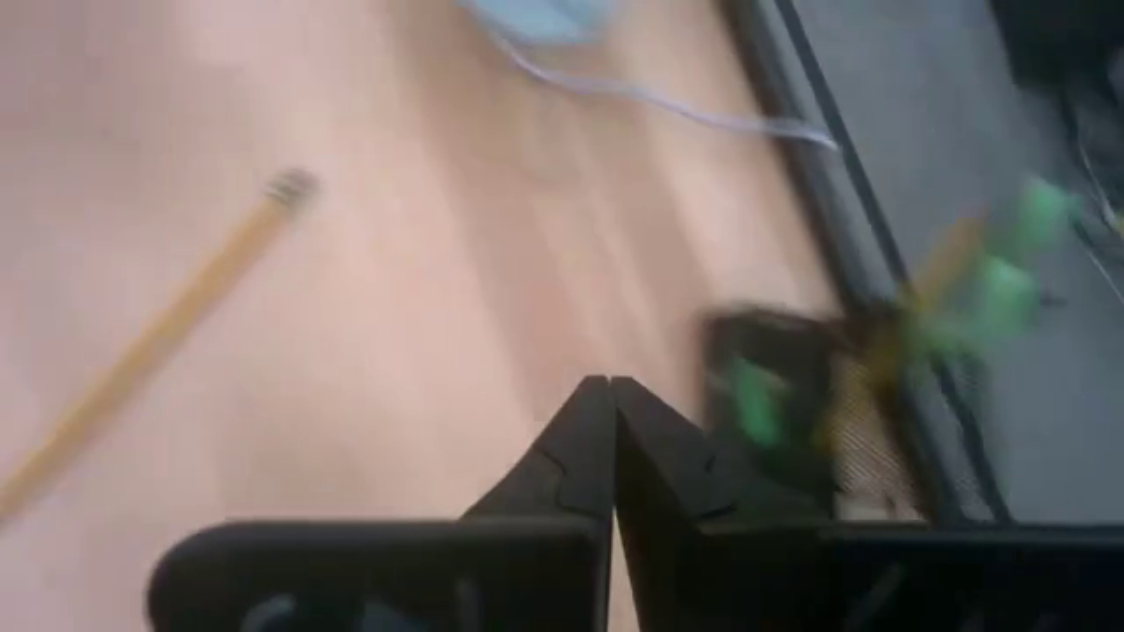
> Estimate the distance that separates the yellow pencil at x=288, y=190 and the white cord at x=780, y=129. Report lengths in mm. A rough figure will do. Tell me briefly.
Somewhere around 317 mm.
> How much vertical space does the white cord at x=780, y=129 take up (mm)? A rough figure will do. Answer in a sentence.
It's 16 mm tall.
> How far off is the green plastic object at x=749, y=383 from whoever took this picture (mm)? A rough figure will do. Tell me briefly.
Maybe 341 mm.
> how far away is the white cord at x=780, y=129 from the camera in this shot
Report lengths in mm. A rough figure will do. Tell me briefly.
395 mm or so.
